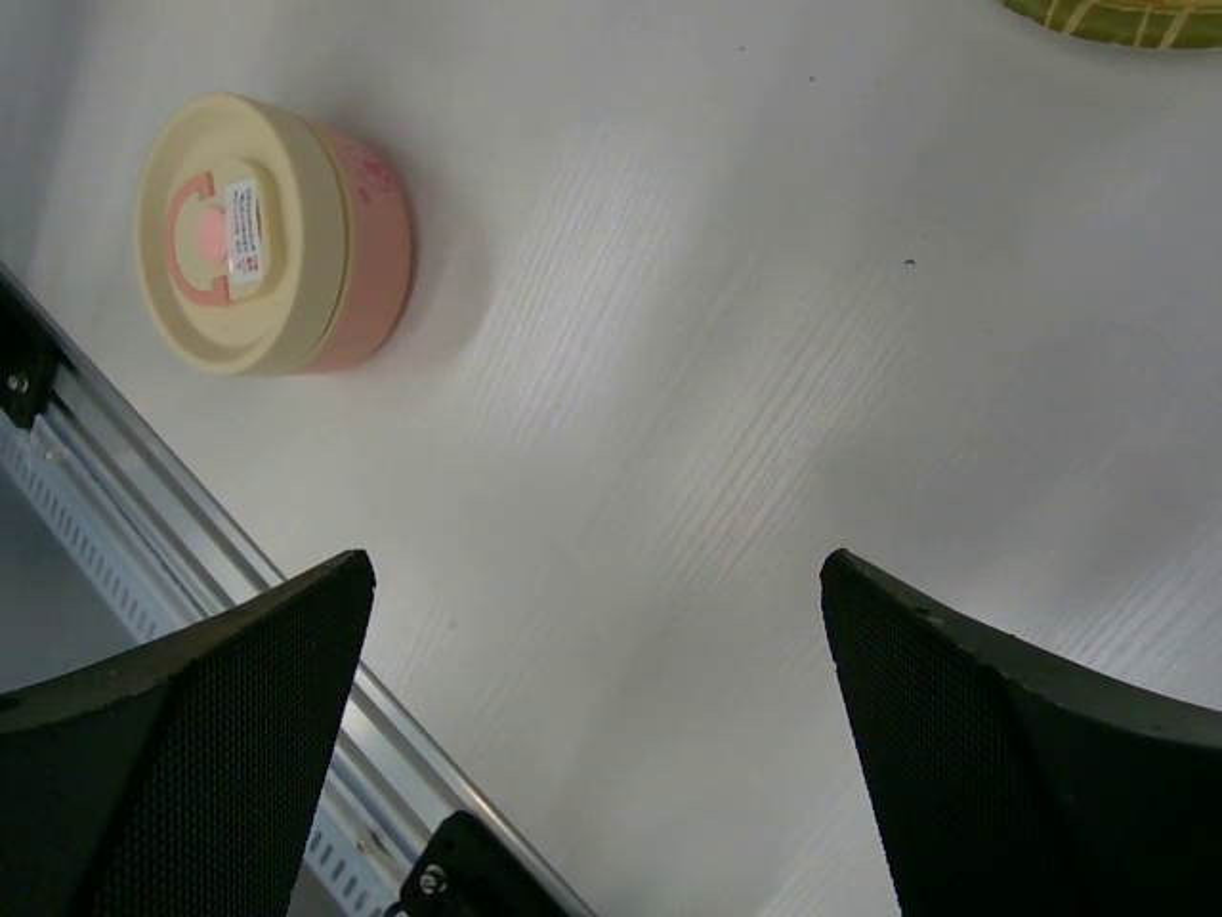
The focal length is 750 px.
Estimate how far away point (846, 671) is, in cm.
13.7
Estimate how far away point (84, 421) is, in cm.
49.6
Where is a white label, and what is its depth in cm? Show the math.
Pixel: (249, 262)
Edge pixels: (238, 182), (248, 281)
Span in pixels = √((248 - 238)² + (281 - 182)²) = 100 px
Actual span ≈ 4.0 cm
Depth = focal length · actual span / span in pixels = 750 · 4.0 / 100 = 30.0 cm
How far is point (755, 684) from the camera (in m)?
0.282
